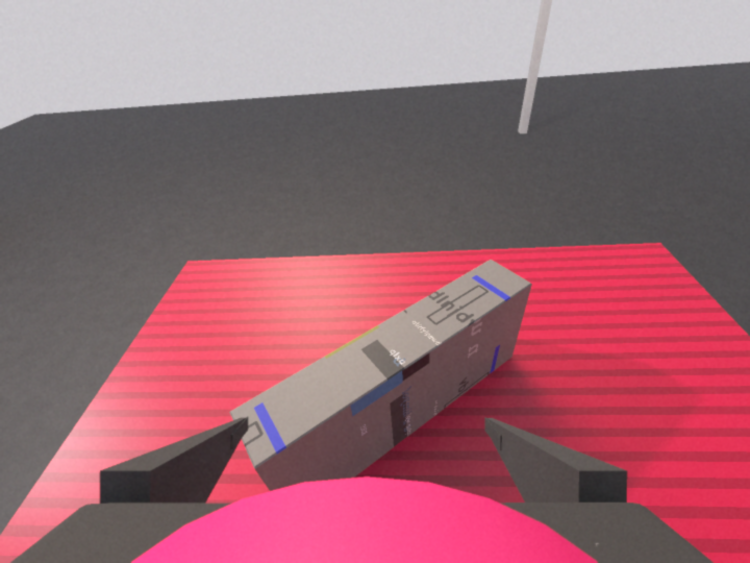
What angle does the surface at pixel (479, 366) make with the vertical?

0 degrees

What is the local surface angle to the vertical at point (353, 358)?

90 degrees

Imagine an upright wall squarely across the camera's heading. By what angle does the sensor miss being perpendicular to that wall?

49 degrees

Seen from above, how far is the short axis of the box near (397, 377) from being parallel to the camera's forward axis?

35 degrees

